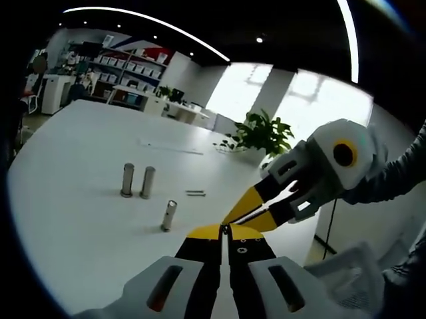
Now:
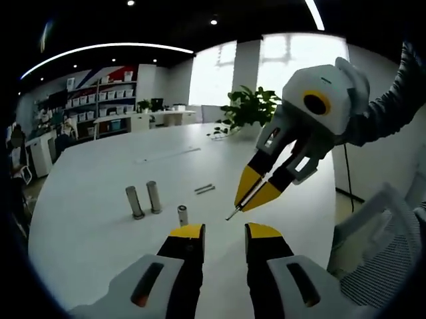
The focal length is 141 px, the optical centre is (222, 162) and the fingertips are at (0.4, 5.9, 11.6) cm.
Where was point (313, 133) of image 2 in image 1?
[322, 180]
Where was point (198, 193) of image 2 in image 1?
[189, 195]
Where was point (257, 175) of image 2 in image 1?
[260, 200]
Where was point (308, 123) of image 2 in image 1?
[324, 169]
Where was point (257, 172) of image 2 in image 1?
[261, 197]
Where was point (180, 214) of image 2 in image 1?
[168, 208]
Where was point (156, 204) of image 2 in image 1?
[147, 189]
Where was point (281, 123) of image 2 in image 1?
[299, 159]
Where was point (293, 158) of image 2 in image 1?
[299, 196]
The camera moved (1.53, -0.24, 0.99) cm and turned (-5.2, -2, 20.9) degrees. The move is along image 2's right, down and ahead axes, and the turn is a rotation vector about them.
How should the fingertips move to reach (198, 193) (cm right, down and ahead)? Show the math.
Match in image 1: (189, 195)
Lens distortion: small
With the camera's turn undone = (189, 195) rotated by (5.2, 2, -20.9) degrees = (206, 190)
Parallax in x = 206 − 198 = 8 px, too small to triangulate
Depth ≈ 32.6 cm
Right of the camera ≈ -5.6 cm
Down from the camera ≈ 7.4 cm
From the fingertips = (right, down, depth) − fingertips = (-5.6, 7.4, 32.6) − (0.4, 5.9, 11.6) = (-6.0, 1.5, 21.0) cm
Is that point where the fingertips would close? no
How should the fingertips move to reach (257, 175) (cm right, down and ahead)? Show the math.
Match in image 1: (260, 200)
Lens distortion: too large to triangulate
Depth ≈ 14.8 cm
Right of the camera = (x − centre x) × depth / focal length = (257 − 222) × 14.8 / 141 = 3.7 cm
Down from the camera = (y − centre y) × depth / focal length = (175 − 162) × 14.8 / 141 = 1.4 cm
From the fingertips = (right, down, depth) − fingertips = (3.7, 1.4, 14.8) − (0.4, 5.9, 11.6) = (3.3, -4.5, 3.2) cm
Is that point where the fingertips would close? no
